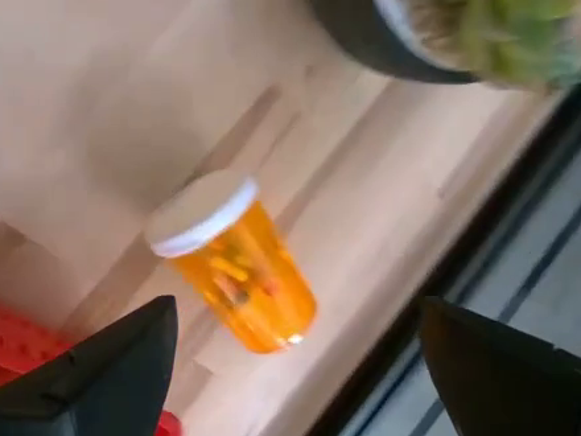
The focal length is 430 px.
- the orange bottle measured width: 3.7 cm.
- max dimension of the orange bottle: 7.3 cm.
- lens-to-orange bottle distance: 14.3 cm.
